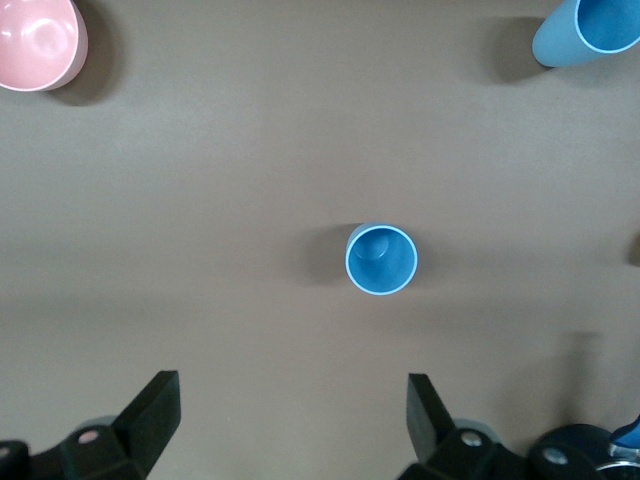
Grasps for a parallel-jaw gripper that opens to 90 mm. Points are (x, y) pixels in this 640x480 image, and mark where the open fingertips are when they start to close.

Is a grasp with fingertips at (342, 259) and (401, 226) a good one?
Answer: Yes

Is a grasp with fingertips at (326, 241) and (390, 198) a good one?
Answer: No

